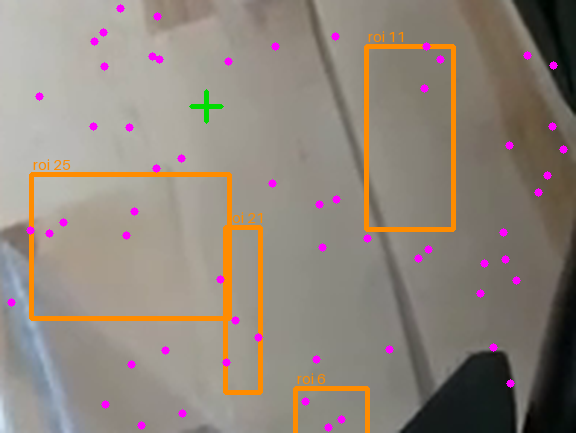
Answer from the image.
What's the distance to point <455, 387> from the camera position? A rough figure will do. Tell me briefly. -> Approximately 94 mm.
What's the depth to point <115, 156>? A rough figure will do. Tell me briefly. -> 242 mm.
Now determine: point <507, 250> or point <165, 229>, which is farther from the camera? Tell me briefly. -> Point <165, 229>, by depth.
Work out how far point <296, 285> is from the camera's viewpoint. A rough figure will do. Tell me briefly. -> 207 mm.
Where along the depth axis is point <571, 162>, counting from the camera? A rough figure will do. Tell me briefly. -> Looks like 199 mm.
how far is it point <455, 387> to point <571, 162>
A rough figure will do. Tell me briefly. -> 118 mm
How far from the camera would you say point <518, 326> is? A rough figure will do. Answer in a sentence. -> The camera is 185 mm from point <518, 326>.
